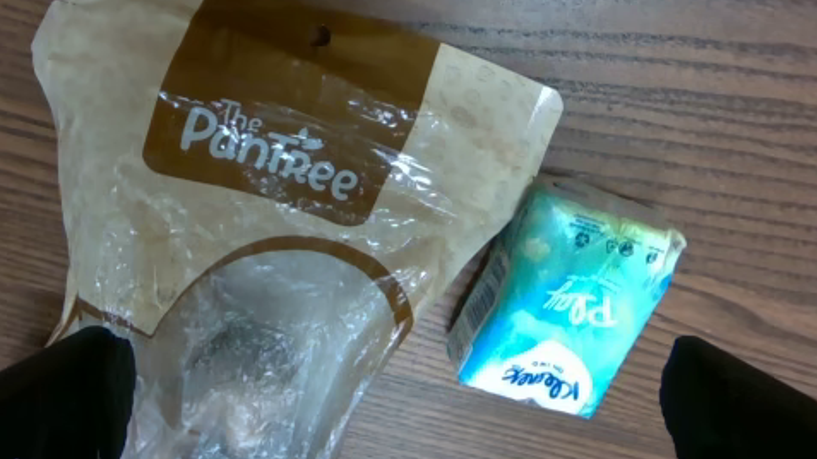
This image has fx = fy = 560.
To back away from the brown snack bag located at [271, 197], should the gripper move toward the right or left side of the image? Right.
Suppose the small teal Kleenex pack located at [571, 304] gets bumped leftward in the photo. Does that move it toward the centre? Yes.
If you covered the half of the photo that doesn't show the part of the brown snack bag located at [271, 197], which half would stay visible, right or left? Left.
